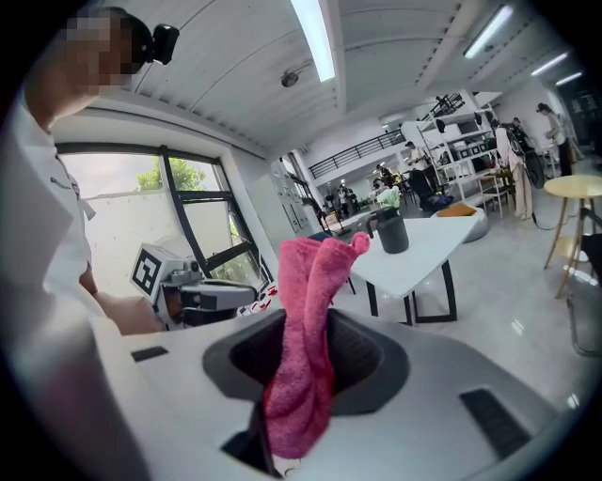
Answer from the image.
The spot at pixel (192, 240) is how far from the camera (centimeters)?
123.1

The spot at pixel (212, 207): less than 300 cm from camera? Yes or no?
yes

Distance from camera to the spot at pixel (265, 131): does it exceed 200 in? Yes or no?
no

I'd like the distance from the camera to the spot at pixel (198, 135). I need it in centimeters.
129.2

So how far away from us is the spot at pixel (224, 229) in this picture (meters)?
1.888

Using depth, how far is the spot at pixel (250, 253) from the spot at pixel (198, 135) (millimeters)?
1826

